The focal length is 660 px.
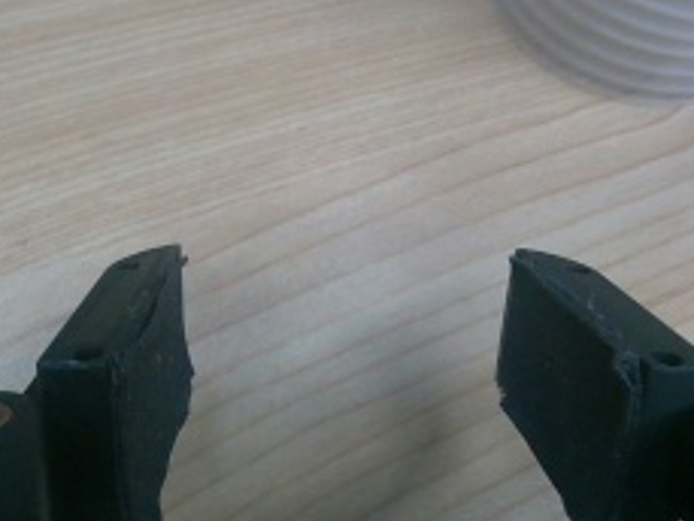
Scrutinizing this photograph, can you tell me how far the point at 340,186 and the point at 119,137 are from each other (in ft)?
0.160

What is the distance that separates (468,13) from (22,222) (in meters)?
0.122

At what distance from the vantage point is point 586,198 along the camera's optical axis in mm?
150

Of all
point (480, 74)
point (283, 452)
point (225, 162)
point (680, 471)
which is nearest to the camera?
point (680, 471)

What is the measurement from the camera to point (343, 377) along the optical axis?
0.119 meters

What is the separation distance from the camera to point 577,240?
14.3 centimetres

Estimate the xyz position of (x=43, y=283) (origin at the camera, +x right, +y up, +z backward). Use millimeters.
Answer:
(-57, -4, -118)

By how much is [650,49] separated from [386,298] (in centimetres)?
8.4

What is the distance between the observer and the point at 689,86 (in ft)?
0.533

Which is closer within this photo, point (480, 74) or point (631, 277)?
point (631, 277)

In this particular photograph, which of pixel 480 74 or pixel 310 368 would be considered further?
pixel 480 74

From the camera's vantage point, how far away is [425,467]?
4.45 inches

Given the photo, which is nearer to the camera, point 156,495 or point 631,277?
point 156,495

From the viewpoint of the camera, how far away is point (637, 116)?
166 mm

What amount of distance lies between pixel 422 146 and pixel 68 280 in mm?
81

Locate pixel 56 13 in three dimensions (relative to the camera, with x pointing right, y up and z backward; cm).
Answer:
(-7.0, 6.0, -15.3)

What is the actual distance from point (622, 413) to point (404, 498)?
0.046m

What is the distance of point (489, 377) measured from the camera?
4.89 inches

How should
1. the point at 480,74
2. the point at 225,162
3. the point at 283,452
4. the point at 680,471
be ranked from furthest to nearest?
the point at 480,74 → the point at 225,162 → the point at 283,452 → the point at 680,471

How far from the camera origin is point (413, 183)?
144 mm

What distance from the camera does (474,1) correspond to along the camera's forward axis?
0.179 metres

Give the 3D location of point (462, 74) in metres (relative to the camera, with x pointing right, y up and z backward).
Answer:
(0.027, 0.045, -0.164)
